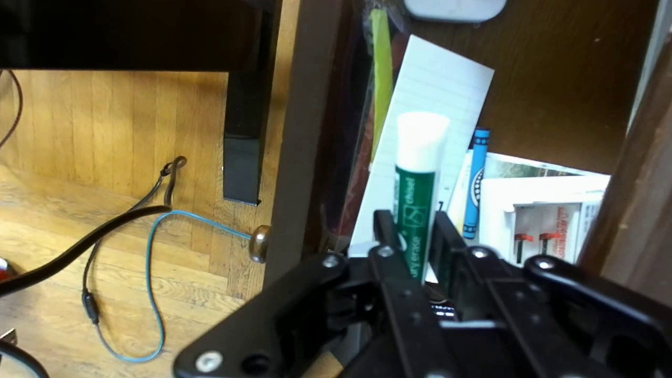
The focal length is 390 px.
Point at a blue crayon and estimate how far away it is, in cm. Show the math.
Pixel: (481, 134)
Edges: (467, 238), (482, 129)
Apparent span = √((482 − 467)² + (238 − 129)²) = 110 px
Actual span ≈ 7.2 cm
Depth = focal length × actual span ÷ apparent span = 390 × 7.2 ÷ 110 = 25.5 cm
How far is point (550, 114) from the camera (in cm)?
24.0
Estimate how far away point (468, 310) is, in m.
0.11
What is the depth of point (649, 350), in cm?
9.3
